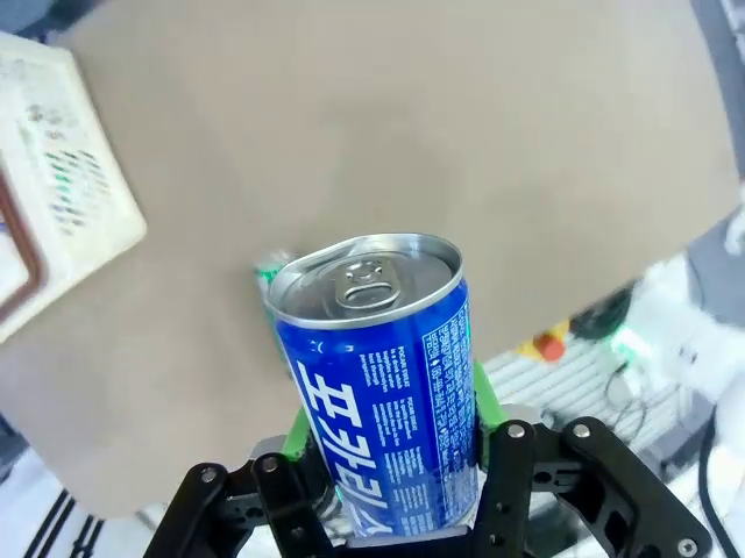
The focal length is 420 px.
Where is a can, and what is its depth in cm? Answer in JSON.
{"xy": [370, 308], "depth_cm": 9.6}
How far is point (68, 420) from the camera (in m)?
0.467
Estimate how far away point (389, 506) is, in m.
0.113
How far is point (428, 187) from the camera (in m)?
0.438
